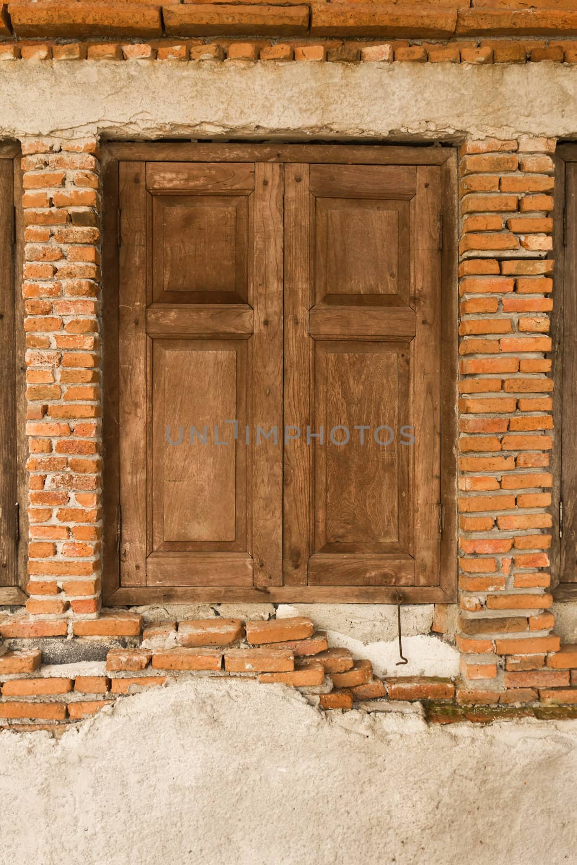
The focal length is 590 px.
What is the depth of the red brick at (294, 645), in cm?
263.7
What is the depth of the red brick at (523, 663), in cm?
265.8
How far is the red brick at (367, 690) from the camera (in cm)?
266.0
